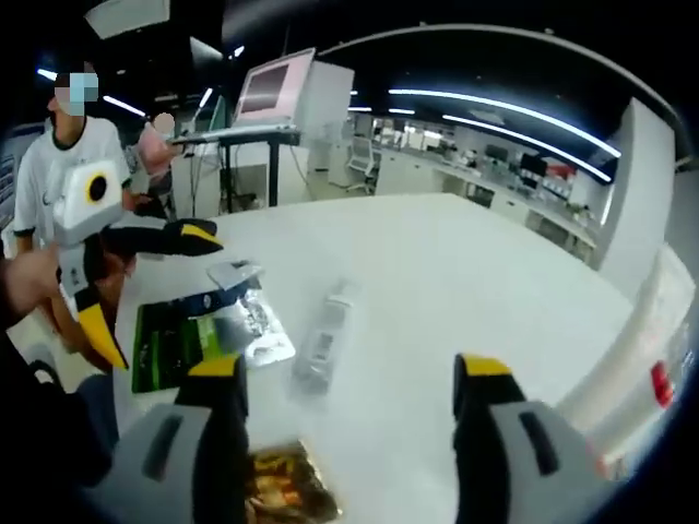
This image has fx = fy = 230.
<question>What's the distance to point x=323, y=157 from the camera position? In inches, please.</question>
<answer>Estimated at 167.8 inches.</answer>
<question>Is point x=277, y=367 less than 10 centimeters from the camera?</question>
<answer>Nope</answer>
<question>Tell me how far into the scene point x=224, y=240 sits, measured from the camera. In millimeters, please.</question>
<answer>332 millimeters from the camera.</answer>
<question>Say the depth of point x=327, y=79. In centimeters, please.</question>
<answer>Depth: 350.2 centimeters.</answer>
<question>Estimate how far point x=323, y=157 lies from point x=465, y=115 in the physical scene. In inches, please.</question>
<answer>124.6 inches or so.</answer>
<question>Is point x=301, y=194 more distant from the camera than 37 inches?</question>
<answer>Yep</answer>
